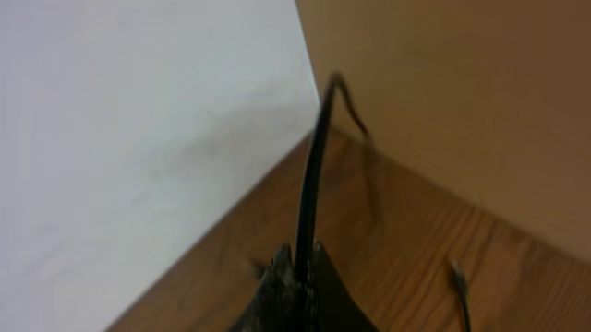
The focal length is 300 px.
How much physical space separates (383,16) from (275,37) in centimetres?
14.3

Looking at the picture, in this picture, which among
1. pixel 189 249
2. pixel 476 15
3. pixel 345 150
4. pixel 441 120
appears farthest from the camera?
pixel 345 150

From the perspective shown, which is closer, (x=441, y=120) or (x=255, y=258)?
(x=441, y=120)

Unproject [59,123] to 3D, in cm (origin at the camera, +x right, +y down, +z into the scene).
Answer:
(-20.4, -3.6, 26.0)

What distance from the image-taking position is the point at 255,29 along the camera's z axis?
353 millimetres

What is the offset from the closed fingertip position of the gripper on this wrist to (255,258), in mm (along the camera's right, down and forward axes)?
(-51, 95, 317)

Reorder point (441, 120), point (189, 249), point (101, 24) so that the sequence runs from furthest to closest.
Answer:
point (189, 249)
point (441, 120)
point (101, 24)

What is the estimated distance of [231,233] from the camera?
44.4cm

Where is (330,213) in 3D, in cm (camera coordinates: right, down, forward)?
(5.3, 6.9, 42.5)

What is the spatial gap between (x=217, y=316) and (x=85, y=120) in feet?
0.899

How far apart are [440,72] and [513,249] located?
224 mm

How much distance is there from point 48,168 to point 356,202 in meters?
0.352

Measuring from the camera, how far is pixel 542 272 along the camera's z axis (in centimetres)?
32.1

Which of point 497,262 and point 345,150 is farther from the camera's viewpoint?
point 345,150

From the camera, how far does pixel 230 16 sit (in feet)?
1.060

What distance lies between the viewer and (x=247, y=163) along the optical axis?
451mm

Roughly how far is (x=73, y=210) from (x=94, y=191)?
0.027 m

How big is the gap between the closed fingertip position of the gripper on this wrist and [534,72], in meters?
0.250

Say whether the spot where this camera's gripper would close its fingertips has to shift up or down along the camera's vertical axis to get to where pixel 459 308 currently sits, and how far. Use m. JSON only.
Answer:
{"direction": "down", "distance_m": 0.121}

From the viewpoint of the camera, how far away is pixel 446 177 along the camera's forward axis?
1.267 feet

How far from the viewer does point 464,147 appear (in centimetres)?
32.9

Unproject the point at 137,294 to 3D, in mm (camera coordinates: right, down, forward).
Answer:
(-217, 182, 415)

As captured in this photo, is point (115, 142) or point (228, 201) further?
point (228, 201)

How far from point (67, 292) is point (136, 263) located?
0.245ft

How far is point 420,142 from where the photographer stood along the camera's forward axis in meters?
0.376

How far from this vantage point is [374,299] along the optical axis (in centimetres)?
34.6

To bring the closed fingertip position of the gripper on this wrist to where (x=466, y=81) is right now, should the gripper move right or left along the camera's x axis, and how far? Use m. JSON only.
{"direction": "right", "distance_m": 0.160}
